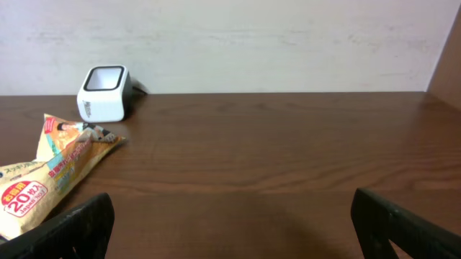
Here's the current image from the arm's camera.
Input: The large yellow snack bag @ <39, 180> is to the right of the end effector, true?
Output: No.
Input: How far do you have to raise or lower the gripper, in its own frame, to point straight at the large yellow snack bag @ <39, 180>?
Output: The gripper should go 94mm down.
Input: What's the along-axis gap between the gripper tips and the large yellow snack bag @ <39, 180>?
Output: 143mm or so.
